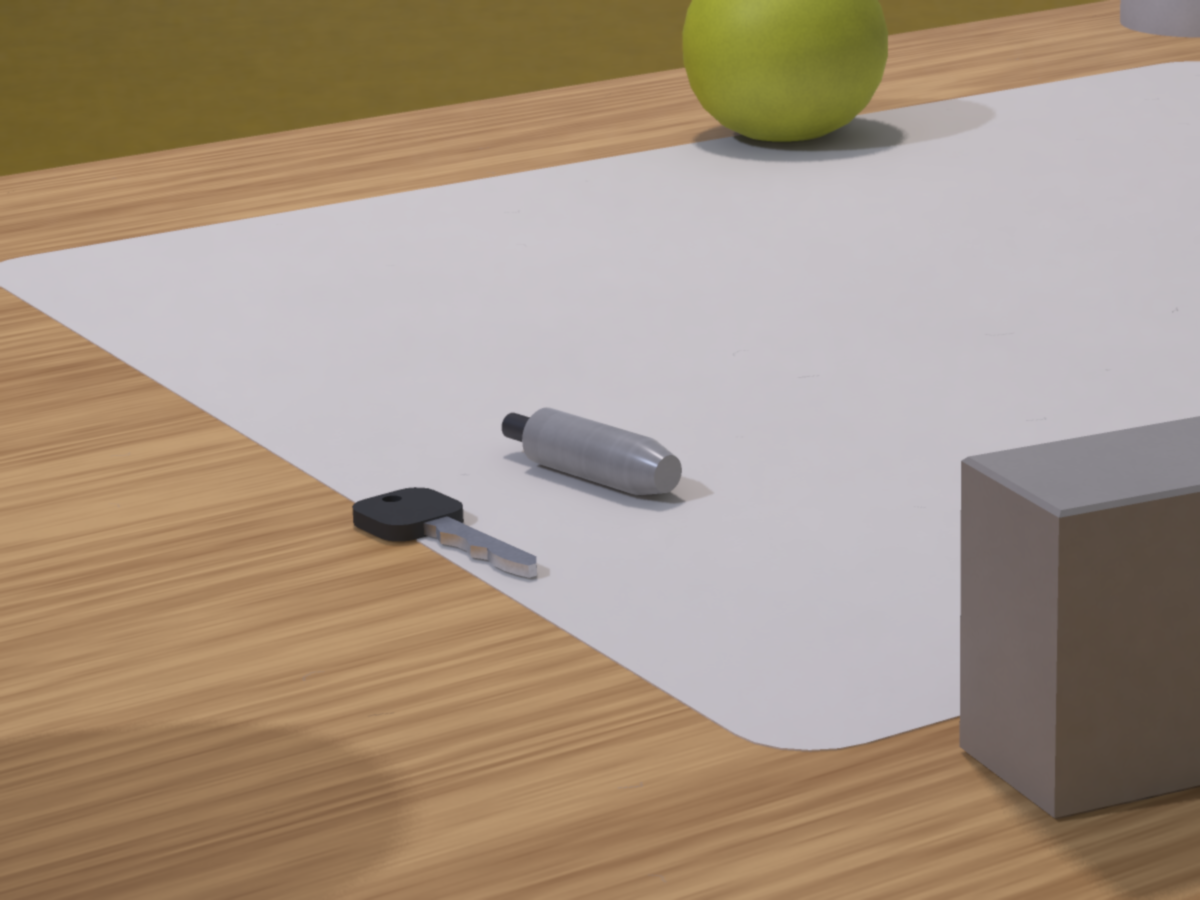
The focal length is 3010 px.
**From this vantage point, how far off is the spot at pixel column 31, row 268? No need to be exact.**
31 inches.

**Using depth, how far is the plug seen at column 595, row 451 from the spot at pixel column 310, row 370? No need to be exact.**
4 inches.

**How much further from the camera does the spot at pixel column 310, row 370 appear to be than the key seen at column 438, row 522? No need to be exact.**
4 inches.

